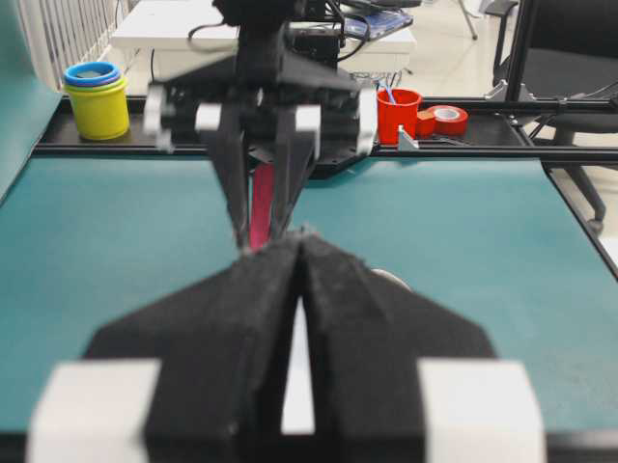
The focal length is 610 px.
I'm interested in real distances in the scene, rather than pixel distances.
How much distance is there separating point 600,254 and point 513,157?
8.15 inches

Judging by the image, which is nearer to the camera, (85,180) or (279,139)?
(279,139)

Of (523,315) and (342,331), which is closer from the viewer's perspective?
(342,331)

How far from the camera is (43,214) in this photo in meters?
0.669

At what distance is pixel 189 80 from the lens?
353 mm

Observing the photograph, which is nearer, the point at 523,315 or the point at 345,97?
the point at 345,97

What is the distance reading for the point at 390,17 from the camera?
1302mm

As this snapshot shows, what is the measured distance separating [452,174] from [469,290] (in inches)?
8.62

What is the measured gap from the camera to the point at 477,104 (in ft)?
3.043

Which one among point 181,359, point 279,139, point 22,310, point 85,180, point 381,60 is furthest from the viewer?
point 381,60

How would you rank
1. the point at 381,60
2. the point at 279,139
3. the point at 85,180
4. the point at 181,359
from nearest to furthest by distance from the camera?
the point at 181,359 → the point at 279,139 → the point at 85,180 → the point at 381,60

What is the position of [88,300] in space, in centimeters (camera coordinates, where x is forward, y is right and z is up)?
(55.4, -18.9, -6.6)

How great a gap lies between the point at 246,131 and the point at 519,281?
354 millimetres

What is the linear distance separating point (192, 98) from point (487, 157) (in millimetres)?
529

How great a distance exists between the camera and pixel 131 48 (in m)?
1.305

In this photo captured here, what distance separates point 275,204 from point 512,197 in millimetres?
455

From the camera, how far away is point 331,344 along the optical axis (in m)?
0.064

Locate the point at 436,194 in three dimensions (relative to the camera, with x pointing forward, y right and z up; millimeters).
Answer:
(708, 160, 38)

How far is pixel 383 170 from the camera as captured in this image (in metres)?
0.754

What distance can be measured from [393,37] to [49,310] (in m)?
0.953

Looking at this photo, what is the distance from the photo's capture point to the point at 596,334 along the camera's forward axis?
1.721 feet

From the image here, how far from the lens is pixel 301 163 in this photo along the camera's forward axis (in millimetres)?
331

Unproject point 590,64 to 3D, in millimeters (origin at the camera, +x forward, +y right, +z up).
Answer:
(1745, 836, 467)
